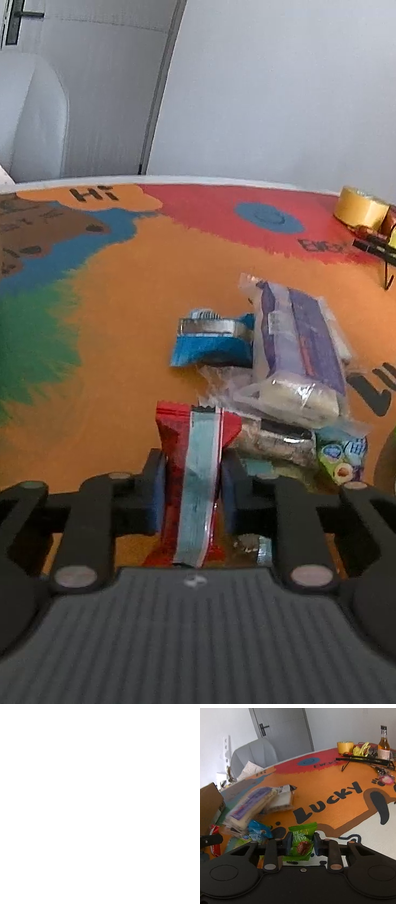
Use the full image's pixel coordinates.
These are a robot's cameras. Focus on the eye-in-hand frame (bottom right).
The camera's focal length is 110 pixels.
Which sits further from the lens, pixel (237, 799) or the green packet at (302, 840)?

Farther: pixel (237, 799)

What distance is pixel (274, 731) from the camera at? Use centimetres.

About 156 cm.

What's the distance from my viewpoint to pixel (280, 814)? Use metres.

Looks like 0.24 m.

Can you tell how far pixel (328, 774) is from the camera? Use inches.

I'd estimate 13 in.

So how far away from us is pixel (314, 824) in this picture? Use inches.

About 6 in.

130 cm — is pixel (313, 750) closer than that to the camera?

no

